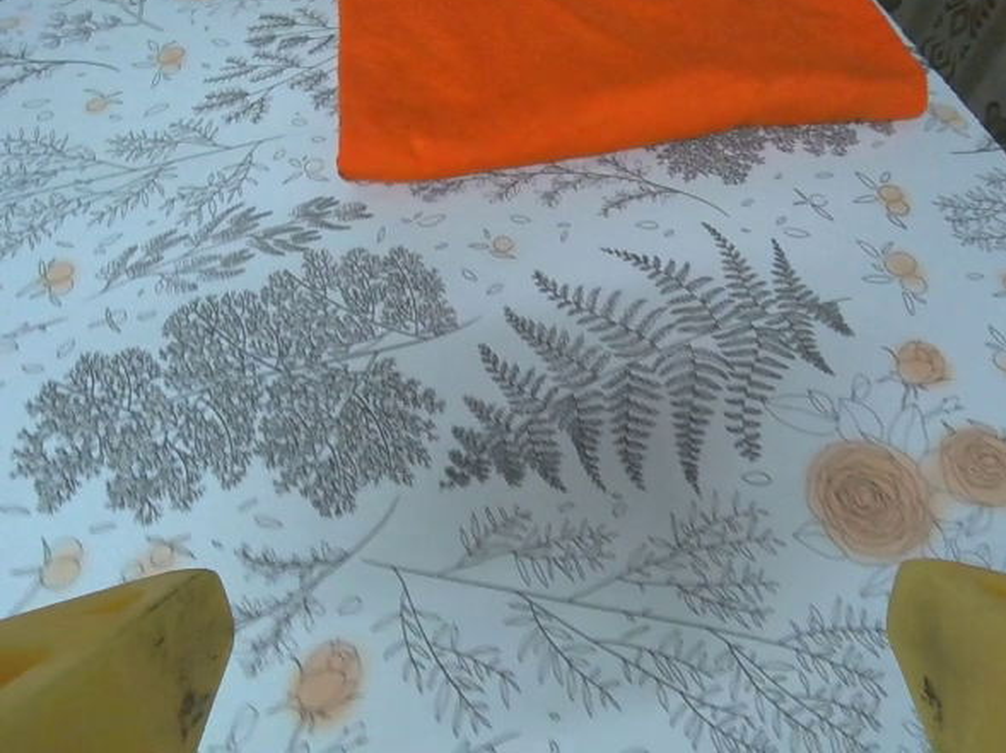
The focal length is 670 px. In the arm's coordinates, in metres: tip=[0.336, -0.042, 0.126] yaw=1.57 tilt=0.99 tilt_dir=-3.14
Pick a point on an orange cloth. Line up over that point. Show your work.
Orange cloth: at (499, 48)
Where the gripper would land: (562, 676)
Error right in the picture ≈ -0.020 m
Error up in the picture ≈ 0.249 m
Picture right, in the arm's axes = (cos(yaw), sin(yaw)) = (cos(1.57), sin(1.57)) = (0.001, 1.000)
Picture up, in the arm's axes = (-sin(yaw), cos(yaw)) = (-1.000, 0.001)
Move = error right · picture right + error up · picture up = -0.020 · (0.001, 1.000) + 0.249 · (-1.000, 0.001) = (-0.249, -0.020) m
Goal = tip + move = (0.336, -0.042) + (-0.249, -0.020) = (0.087, -0.062) m
Distance to move = √((-0.249)² + (-0.020)²) = 0.250 m
Lined up already (within 0.02 m)? 0.250 ≥ 0.02, so no
